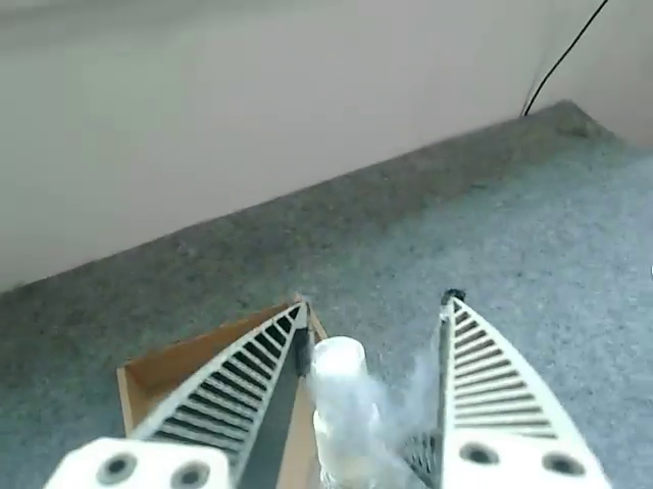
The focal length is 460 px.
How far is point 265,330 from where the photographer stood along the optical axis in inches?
4.81

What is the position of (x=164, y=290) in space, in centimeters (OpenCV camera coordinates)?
(-15.4, 4.4, 44.2)

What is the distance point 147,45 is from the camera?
368mm

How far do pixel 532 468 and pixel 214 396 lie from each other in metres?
0.06

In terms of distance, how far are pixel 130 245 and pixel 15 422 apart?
7.39 inches

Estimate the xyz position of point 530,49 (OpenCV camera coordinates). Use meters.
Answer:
(0.257, -0.246, 0.584)

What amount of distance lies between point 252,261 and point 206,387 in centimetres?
37.4

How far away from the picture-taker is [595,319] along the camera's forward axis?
0.42 meters

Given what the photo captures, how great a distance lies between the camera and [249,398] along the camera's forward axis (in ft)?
0.32

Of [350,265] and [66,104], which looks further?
[350,265]

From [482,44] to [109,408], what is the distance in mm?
535

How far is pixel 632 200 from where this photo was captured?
1.745ft

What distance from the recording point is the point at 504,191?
543mm

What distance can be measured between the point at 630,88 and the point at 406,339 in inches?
25.65

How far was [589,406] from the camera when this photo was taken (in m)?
0.36

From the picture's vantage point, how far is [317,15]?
0.42 m

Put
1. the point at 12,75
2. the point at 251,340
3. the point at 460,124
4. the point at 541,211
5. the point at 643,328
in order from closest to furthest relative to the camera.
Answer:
the point at 251,340 < the point at 12,75 < the point at 643,328 < the point at 541,211 < the point at 460,124

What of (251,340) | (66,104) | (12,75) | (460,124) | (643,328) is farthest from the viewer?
(460,124)

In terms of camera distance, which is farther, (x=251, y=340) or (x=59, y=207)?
(x=59, y=207)

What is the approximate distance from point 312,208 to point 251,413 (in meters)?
0.44

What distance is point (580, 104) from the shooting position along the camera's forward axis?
0.71 m

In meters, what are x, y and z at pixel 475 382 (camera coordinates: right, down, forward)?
(0.030, 0.028, 0.094)
